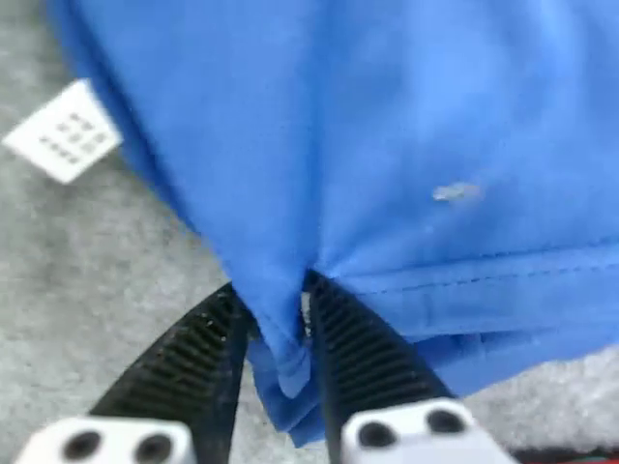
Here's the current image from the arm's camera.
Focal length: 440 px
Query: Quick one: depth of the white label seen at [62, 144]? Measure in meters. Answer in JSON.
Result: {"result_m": 0.107}
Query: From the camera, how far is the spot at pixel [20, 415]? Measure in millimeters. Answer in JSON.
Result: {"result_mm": 146}
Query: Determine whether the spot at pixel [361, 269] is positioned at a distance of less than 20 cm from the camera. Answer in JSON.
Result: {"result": true}
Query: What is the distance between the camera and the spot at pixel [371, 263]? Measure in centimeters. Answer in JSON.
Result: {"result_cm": 12.3}
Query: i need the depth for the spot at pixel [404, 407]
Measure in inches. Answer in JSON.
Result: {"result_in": 3.2}
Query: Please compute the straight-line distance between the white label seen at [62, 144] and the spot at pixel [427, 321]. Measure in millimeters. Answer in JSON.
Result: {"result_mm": 105}
